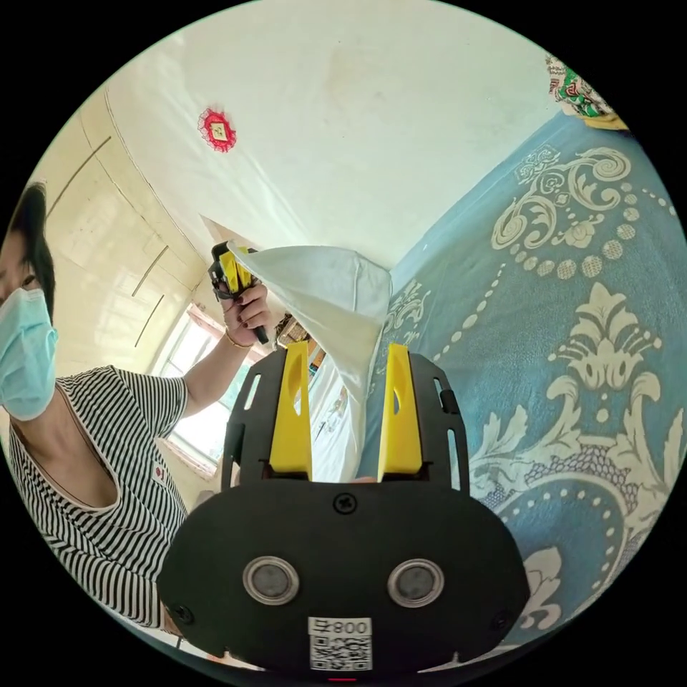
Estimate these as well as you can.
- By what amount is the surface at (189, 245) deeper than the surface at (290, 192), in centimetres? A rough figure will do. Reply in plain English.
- That's about 172 cm.
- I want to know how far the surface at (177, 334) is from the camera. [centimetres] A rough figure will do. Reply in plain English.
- Maybe 354 cm.
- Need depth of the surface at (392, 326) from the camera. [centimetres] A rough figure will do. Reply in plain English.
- About 46 cm.
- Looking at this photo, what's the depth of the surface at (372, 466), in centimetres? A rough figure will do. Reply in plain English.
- Somewhere near 23 cm.
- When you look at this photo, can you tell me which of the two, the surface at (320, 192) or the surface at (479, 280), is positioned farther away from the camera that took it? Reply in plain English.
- The surface at (320, 192), it's more distant.
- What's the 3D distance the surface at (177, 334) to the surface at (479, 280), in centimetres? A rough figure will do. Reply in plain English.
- 517 cm or so.
